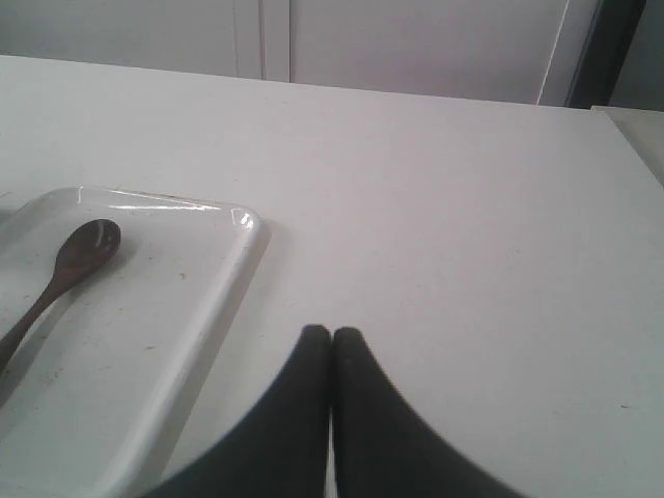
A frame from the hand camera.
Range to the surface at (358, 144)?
Approx. 584mm
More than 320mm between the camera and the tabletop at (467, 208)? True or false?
True
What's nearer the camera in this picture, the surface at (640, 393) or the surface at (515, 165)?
The surface at (640, 393)
